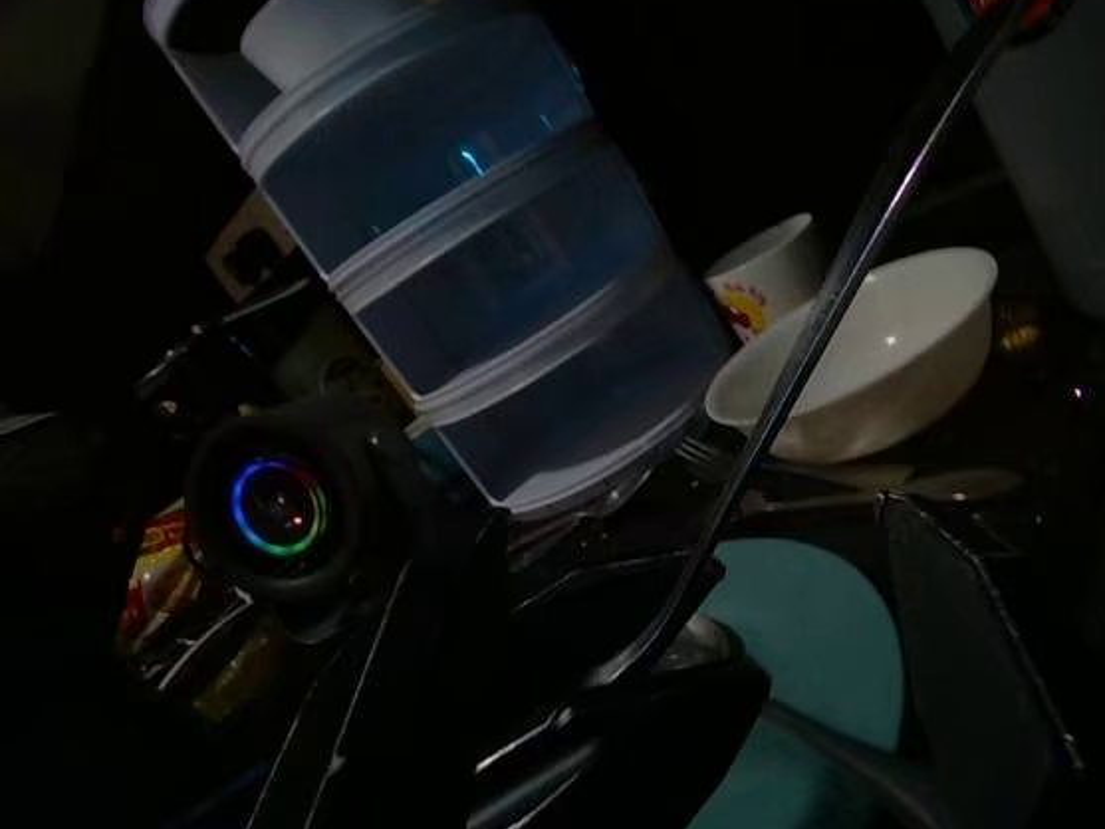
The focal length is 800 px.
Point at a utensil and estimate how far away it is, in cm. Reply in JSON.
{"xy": [768, 276], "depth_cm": 52.1}
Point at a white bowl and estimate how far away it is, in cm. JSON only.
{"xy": [933, 355], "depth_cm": 34.6}
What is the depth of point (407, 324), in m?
0.547
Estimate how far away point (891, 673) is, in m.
0.230
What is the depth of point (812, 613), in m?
0.280
